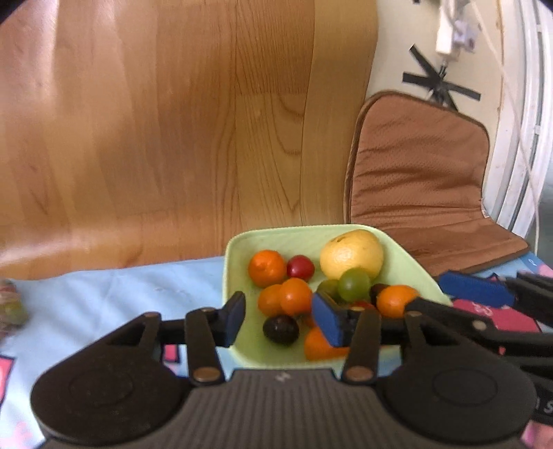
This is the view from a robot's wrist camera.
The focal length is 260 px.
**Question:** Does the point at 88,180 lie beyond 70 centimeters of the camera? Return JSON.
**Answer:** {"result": false}

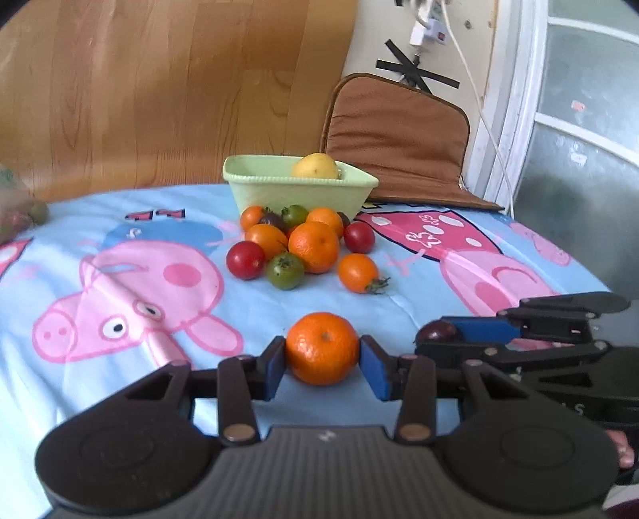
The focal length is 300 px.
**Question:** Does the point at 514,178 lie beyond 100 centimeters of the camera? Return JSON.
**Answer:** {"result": false}

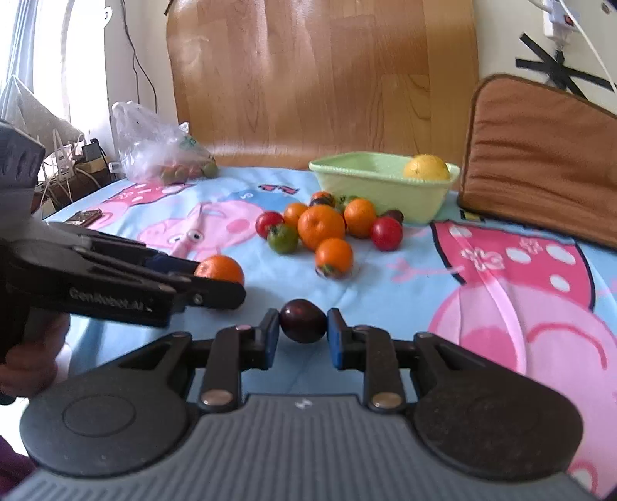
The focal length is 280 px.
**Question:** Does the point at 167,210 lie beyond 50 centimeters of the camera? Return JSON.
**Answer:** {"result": false}

